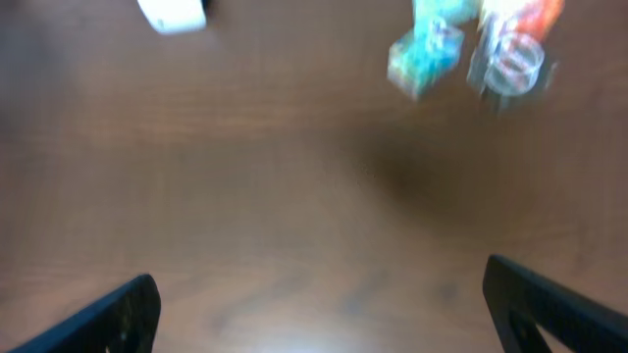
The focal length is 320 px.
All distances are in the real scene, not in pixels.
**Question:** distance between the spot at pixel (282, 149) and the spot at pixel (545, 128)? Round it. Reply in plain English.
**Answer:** Straight-line distance, the spot at pixel (282, 149) to the spot at pixel (545, 128): 30 centimeters.

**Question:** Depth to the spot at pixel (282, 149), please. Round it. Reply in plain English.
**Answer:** Along the camera's viewing axis, the spot at pixel (282, 149) is 39 centimeters out.

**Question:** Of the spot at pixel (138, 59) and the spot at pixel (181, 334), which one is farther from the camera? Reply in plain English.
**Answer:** In terms of distance to the camera, between the spot at pixel (181, 334) and the spot at pixel (138, 59) the larger belongs to the spot at pixel (138, 59).

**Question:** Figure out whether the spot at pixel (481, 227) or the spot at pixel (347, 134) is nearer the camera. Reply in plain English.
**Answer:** Of the spot at pixel (347, 134) and the spot at pixel (481, 227), the lower depth value goes to the spot at pixel (481, 227).

